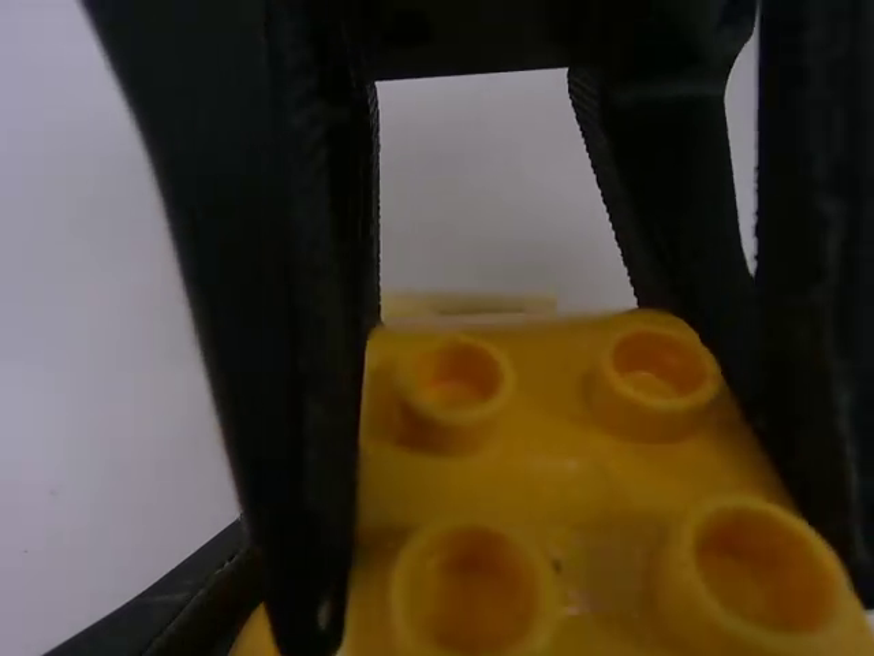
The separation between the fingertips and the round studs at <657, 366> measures 2.2 inches.
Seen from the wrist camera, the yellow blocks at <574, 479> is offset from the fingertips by 0.4 inches to the right.
